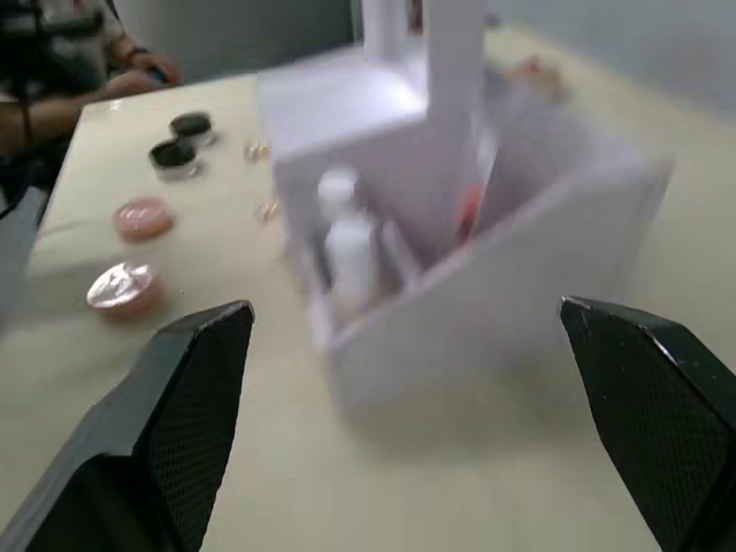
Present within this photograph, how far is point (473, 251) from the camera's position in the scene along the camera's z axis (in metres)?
0.21

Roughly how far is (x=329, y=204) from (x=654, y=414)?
21.4cm

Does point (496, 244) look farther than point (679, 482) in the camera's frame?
Yes

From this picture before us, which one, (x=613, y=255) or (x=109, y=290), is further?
(x=109, y=290)

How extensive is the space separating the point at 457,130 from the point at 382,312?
143mm

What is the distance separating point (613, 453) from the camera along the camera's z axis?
0.08m

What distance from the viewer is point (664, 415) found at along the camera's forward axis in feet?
0.22

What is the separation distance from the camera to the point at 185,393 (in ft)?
0.22

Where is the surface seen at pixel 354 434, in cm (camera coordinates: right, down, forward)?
(-0.9, 9.3, 26.1)

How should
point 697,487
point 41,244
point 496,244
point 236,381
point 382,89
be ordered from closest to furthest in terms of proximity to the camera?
point 697,487 < point 236,381 < point 496,244 < point 382,89 < point 41,244

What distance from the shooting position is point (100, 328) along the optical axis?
0.35 meters

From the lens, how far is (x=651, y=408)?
0.07 meters

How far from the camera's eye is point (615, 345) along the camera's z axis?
0.08 metres

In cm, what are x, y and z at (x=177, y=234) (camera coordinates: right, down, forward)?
(-18.9, -3.8, 44.2)

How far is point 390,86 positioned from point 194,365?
323mm

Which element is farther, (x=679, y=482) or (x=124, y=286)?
(x=124, y=286)

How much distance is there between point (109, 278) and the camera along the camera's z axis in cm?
37.1

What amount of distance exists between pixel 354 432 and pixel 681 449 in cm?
21.5

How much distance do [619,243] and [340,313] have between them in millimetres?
154

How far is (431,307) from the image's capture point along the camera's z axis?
22.6 centimetres

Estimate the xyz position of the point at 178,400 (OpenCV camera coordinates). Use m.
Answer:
(-0.027, 0.018, 0.064)

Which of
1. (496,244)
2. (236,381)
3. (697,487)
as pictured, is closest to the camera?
(697,487)

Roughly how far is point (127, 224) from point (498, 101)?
363 millimetres
